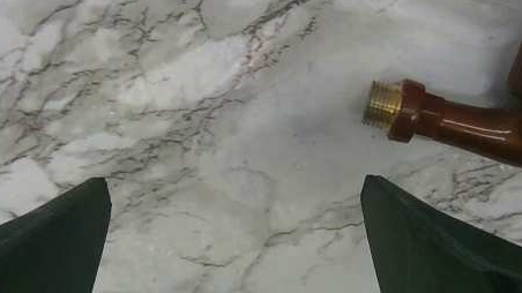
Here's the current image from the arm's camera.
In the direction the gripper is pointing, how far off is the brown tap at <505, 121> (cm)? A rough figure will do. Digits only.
4
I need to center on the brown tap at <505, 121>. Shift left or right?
right
